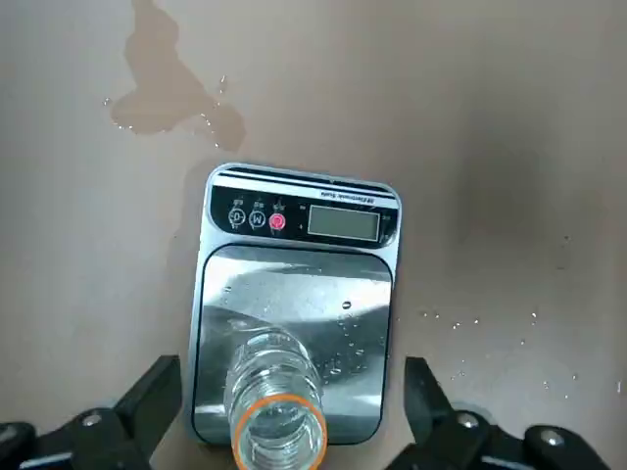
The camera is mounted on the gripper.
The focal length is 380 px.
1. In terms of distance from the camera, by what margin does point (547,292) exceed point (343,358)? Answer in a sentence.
The difference in camera distance, point (547,292) minus point (343,358), is 67 mm.
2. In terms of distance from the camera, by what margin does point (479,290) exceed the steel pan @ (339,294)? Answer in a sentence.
The difference in camera distance, point (479,290) minus the steel pan @ (339,294), is 54 mm.
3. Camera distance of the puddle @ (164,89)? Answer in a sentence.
Looking through the camera, the puddle @ (164,89) is about 280 mm away.
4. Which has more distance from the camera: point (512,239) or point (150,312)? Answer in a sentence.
Of point (150,312) and point (512,239), the camera is farther from point (512,239).
